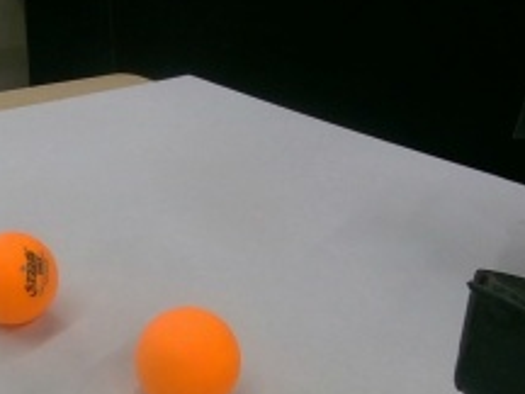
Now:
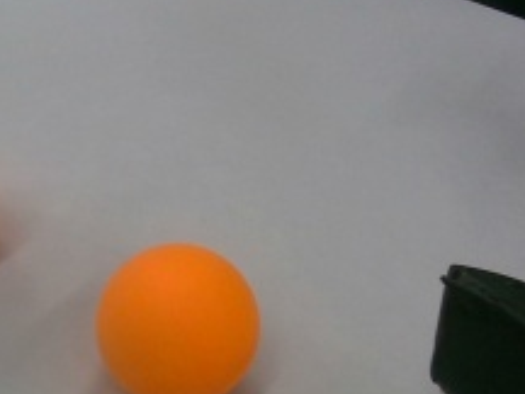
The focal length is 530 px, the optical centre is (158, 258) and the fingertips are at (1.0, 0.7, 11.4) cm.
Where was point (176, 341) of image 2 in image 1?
[186, 361]
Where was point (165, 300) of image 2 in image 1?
[179, 337]
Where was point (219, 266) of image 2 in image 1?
[213, 318]
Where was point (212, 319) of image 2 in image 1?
[209, 348]
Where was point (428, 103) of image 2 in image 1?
[372, 223]
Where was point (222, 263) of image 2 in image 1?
[216, 317]
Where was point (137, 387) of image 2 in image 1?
out of view
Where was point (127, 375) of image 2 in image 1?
[154, 387]
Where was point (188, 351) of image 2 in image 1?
[193, 367]
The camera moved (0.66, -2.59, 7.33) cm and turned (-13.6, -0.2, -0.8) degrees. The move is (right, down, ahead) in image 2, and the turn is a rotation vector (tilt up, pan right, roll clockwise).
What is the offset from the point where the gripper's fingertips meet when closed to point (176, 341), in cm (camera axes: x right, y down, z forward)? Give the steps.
Match in image 1: (186, 361)
Lens distortion: small
Without the rotation = (186, 361) rotated by (13.6, 0.2, 0.8) degrees = (187, 234)
Parallax in y = 234 - 341 = -107 px
Pixels from centre = 234 - 258 = -24 px
Depth = (focal length * move down - pixels from centre * move ahead) / parallax = (530 * (-2.59) - (-24) * 7.33) / (-107) = (-1372.7 - (-175.92)) / (-107) = -1196.78 / (-107) = 11.2 cm
Right of the camera = (x - centre x) * depth / focal length = (176 - 158) * 11.2 / 530 = 0.4 cm
Down from the camera = (y - centre y) * depth / focal length = (341 - 258) * 11.2 / 530 = 1.8 cm
Offset = (right, down, depth) - fingertips = (0.4, 1.8, 11.2) - (1.0, 0.7, 11.4) = (-0.6, 1.1, -0.2) cm
Between the fingers? yes
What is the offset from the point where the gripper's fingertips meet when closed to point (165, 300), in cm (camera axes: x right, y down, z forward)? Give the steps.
Match in image 1: (179, 337)
Lens distortion: small
Without the rotation = (179, 337) rotated by (13.6, 0.2, 0.8) degrees = (180, 211)
Parallax in y = 211 - 300 = -89 px
Pixels from centre = 211 - 258 = -47 px
Depth = (focal length * move down - pixels from centre * move ahead) / parallax = (530 * (-2.59) - (-47) * 7.33) / (-89) = (-1372.7 - (-344.51)) / (-89) = -1028.19 / (-89) = 11.6 cm
Right of the camera = (x - centre x) * depth / focal length = (165 - 158) * 11.6 / 530 = 0.2 cm
Down from the camera = (y - centre y) * depth / focal length = (300 - 258) * 11.6 / 530 = 0.9 cm
Offset = (right, down, depth) - fingertips = (0.2, 0.9, 11.6) - (1.0, 0.7, 11.4) = (-0.8, 0.2, 0.2) cm
Between the fingers? yes
